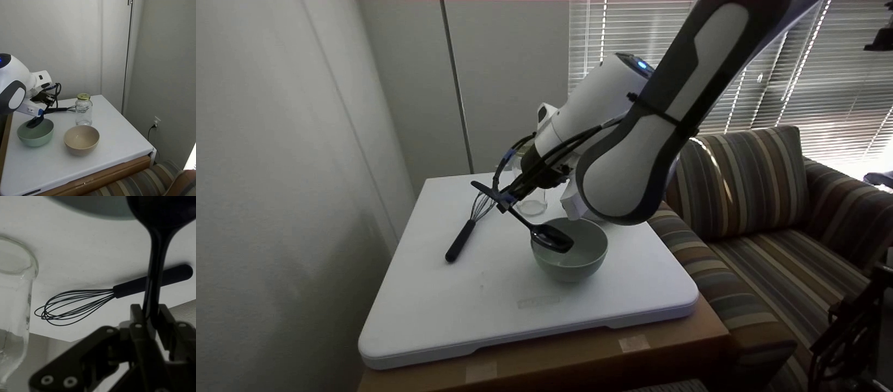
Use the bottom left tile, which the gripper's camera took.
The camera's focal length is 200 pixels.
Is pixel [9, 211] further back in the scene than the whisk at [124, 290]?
No
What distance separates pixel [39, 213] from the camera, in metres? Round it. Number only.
0.22
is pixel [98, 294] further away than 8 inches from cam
Yes
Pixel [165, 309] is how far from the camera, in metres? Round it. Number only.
0.15
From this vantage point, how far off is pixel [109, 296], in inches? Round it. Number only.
13
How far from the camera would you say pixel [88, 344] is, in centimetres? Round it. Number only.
11
